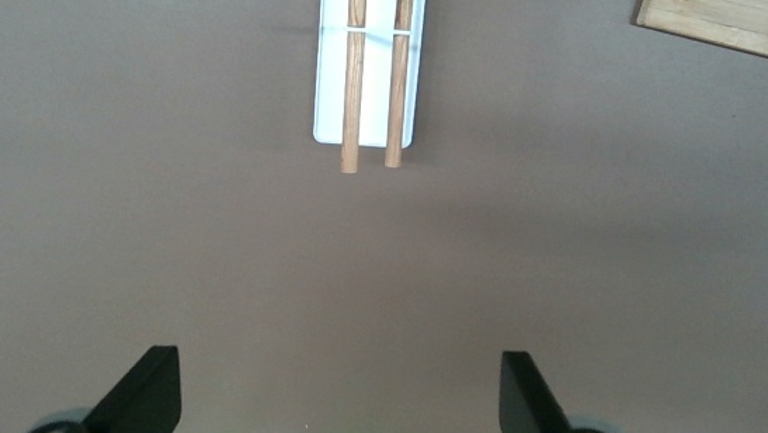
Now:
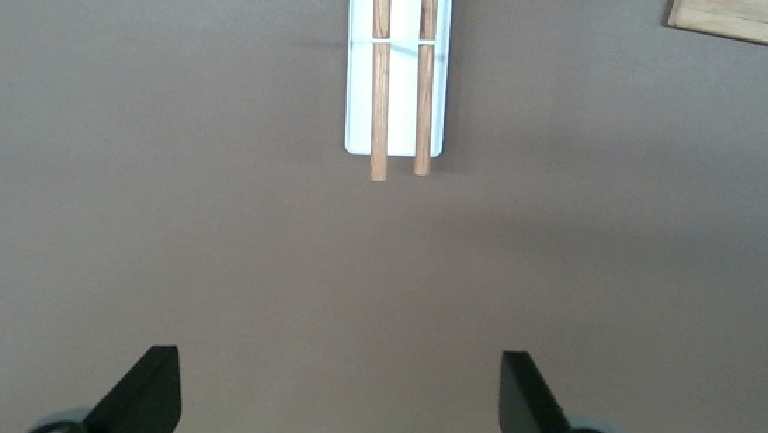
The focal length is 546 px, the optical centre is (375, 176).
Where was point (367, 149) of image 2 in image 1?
[336, 139]
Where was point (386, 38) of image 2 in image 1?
[362, 27]
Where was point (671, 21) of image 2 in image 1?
[640, 20]
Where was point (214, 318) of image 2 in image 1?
[173, 308]
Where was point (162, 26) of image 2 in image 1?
[121, 2]
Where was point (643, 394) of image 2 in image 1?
[598, 382]
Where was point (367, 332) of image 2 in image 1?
[331, 322]
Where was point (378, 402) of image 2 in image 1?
[341, 392]
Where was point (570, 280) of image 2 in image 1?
[533, 272]
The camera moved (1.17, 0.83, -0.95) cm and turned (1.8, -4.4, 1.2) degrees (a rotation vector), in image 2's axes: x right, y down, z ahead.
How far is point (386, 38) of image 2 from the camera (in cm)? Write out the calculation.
Match in image 1: (362, 27)
Lens distortion: small
Without the rotation = (362, 27) rotated by (-1.8, 4.4, -1.2) degrees = (401, 45)
Parallax in x = 401 - 386 = 15 px
Pixels from centre = 401 - 375 = 26 px
Depth = (focal length * move right - pixels from centre * move ahead) / parallax = (546 * 1.17 - 26 * (-0.95)) / 15 = (638.82 - (-24.7)) / 15 = 663.52 / 15 = 44.2 cm
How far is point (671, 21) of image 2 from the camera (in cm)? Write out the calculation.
Match in image 1: (640, 20)
Lens distortion: small
Without the rotation = (640, 20) rotated by (-1.8, 4.4, -1.2) degrees = (688, 26)
Parallax in x = 688 - 671 = 17 px
Pixels from centre = 688 - 375 = 313 px
Depth = (focal length * move right - pixels from centre * move ahead) / parallax = (546 * 1.17 - 313 * (-0.95)) / 17 = (638.82 - (-297.35)) / 17 = 936.17 / 17 = 55.1 cm
